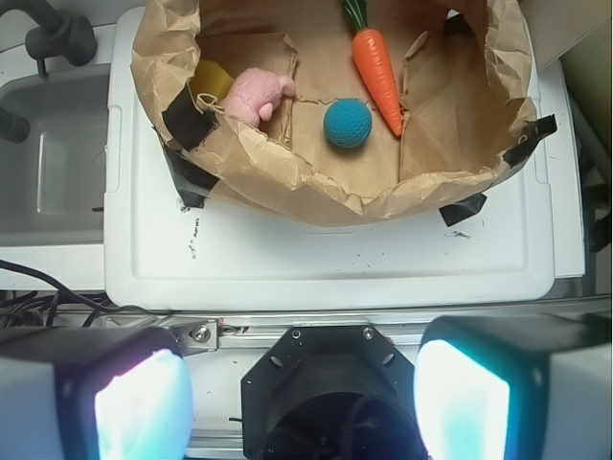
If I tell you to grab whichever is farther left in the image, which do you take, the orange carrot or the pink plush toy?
the pink plush toy
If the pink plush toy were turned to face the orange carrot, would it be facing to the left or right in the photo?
right
